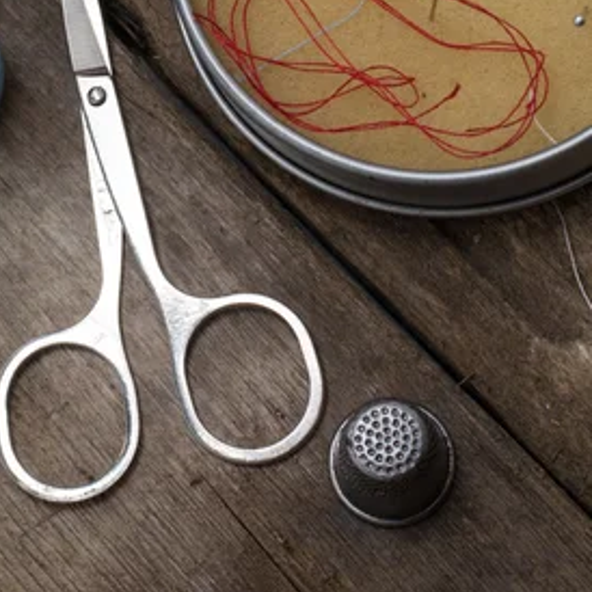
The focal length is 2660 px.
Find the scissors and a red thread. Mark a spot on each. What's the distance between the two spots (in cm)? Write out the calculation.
Scissors: at (111, 256), depth ~ 42.0 cm
Red thread: at (370, 74), depth ~ 41.3 cm
Offset in the image plane ~ 5.0 cm
Depth offset = 42.0 - 41.3 = 0.7 cm
Total distance = sqrt(offset in the image plane**2 + depth offset**2) = sqrt(5.0**2 + 0.7**2) = 5.0 cm
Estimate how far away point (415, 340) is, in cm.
41.6
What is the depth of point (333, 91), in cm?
41.3
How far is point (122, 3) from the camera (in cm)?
43.2
